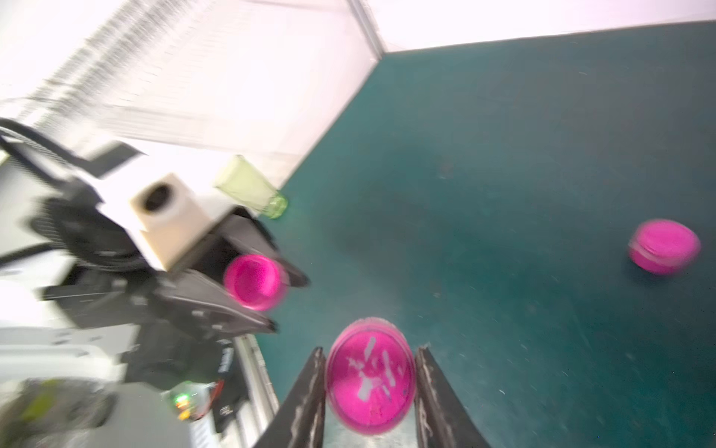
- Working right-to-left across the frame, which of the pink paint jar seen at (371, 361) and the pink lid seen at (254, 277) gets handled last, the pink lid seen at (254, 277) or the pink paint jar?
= the pink lid
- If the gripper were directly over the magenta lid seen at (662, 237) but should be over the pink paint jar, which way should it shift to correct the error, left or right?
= left
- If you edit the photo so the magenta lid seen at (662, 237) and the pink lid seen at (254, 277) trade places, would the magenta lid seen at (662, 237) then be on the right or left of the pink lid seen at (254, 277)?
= left
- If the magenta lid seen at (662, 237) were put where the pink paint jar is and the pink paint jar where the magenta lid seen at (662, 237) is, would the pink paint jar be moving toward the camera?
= no
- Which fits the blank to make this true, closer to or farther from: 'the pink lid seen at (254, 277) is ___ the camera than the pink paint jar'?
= farther from
